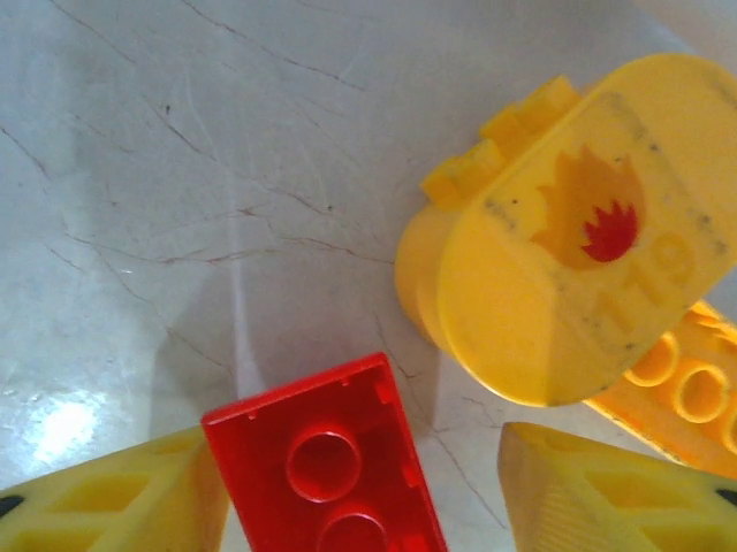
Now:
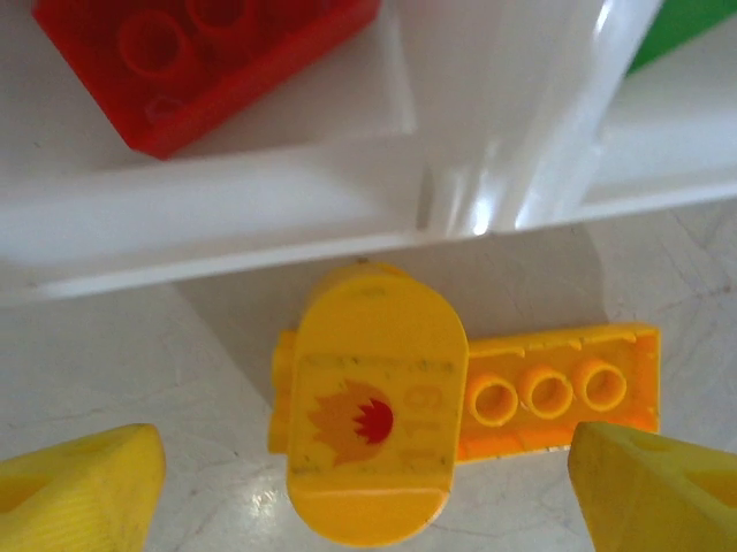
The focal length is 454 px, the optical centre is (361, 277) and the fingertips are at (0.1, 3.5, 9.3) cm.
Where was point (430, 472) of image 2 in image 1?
[607, 347]
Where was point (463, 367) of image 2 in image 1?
[731, 263]
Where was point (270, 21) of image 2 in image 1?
out of view
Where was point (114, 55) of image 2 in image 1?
out of view
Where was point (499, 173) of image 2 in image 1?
out of view
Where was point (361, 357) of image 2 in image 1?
[660, 150]
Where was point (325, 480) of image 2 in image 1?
[506, 246]
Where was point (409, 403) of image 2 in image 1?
[657, 248]
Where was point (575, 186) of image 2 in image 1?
out of view
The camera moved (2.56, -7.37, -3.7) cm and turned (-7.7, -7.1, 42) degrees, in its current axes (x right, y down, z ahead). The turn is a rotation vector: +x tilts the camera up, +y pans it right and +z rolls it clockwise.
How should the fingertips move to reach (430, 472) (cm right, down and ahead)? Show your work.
Match in image 1: (607, 347)
Lens distortion: small
Without the rotation = (607, 347) rotated by (7.7, 7.1, -42) degrees = (645, 73)
Shift in y = 73 - 472 = -399 px
Pixels from centre = 73 - 277 = -204 px
Depth = (focal length × move down - pixels from centre × move ahead) / shift = (454 × (-7.37) - (-204) × (-3.7)) / (-399) = (-3345.98 - 754.8) / (-399) = -4100.78 / (-399) = 10.3 cm
Right of the camera = (x - centre x) × depth / focal length = (430 - 361) × 10.3 / 454 = 1.6 cm
Down from the camera = (y - centre y) × depth / focal length = (472 - 277) × 10.3 / 454 = 4.4 cm
From the fingertips = (right, down, depth) - fingertips = (1.6, 4.4, 10.3) - (0.1, 3.5, 9.3) = (1.5, 0.9, 1.0) cm
If I closed now, would that point be between the fingertips? maybe
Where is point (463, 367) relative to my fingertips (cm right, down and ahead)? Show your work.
Match in image 1: (731, 263)
Lens distortion: small
Without the rotation = (731, 263) rotated by (7.7, 7.1, -42) degrees = (705, -109)
Shift in y = -109 - 367 = -476 px
Pixels from centre = -109 - 277 = -386 px
Depth = (focal length × move down - pixels from centre × move ahead) / shift = (454 × (-7.37) - (-386) × (-3.7)) / (-476) = (-3345.98 - 1428.2) / (-476) = -4774.18 / (-476) = 10.0 cm
Right of the camera = (x - centre x) × depth / focal length = (463 - 361) × 10.0 / 454 = 2.2 cm
Down from the camera = (y - centre y) × depth / focal length = (367 - 277) × 10.0 / 454 = 2.0 cm
From the fingertips = (right, down, depth) - fingertips = (2.2, 2.0, 10.0) - (0.1, 3.5, 9.3) = (2.1, -1.5, 0.7) cm
If I closed now, would that point be between the fingertips? maybe
